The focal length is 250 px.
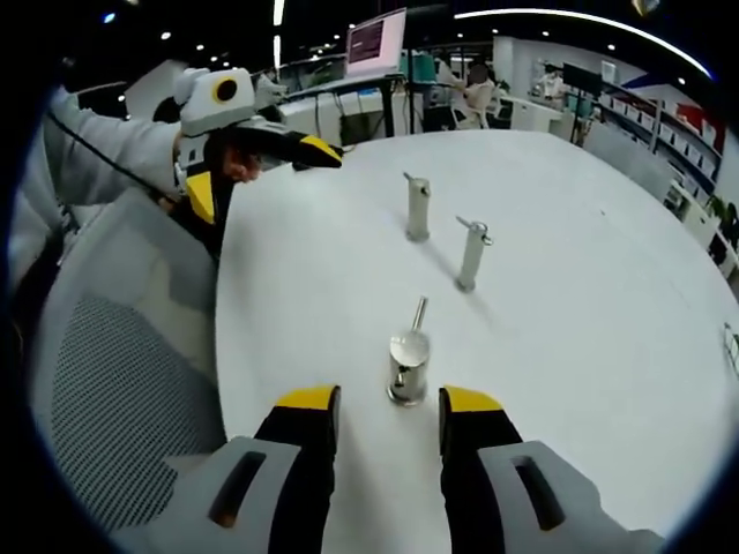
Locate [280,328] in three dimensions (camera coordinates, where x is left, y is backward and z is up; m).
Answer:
(0.083, -0.188, -0.039)

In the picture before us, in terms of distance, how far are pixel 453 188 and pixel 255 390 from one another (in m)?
0.34

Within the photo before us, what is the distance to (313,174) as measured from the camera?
40.7cm

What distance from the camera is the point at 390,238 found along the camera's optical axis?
257mm

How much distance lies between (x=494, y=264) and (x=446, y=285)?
0.06m

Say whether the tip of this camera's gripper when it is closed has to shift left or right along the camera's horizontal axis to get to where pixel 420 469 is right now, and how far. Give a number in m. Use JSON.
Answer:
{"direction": "right", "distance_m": 0.020}

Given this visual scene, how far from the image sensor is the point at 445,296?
19.9 centimetres

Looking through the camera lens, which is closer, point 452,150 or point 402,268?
point 402,268

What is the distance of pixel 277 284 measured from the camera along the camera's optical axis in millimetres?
223

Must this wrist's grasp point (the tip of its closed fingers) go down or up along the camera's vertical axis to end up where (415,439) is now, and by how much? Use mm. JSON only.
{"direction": "down", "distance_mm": 35}

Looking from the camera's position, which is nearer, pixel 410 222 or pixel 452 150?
pixel 410 222

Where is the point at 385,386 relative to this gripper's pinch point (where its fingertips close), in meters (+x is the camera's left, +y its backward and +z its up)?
(0.001, -0.026, -0.008)

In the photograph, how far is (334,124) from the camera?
1.62m

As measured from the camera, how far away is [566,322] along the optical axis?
166mm

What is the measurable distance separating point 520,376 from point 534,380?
1.2cm

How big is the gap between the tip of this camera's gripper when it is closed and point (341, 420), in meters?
0.04

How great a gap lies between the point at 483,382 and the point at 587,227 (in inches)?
11.74

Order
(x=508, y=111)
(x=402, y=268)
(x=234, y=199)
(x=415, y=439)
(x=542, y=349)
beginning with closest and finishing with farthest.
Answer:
(x=415, y=439) < (x=542, y=349) < (x=402, y=268) < (x=234, y=199) < (x=508, y=111)

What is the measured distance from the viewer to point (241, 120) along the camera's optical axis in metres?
0.18

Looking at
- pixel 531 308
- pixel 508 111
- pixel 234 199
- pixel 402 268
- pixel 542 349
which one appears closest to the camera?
pixel 542 349

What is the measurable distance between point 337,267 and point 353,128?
2165 mm

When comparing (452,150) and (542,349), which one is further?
(452,150)

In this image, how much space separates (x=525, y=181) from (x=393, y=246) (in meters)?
0.30

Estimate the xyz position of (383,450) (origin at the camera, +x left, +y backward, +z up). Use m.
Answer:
(-0.002, -0.122, -0.102)

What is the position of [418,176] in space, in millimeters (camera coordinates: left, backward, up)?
(-61, -364, 169)

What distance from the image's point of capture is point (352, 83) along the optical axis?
47.0 centimetres

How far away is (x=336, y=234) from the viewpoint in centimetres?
26.9
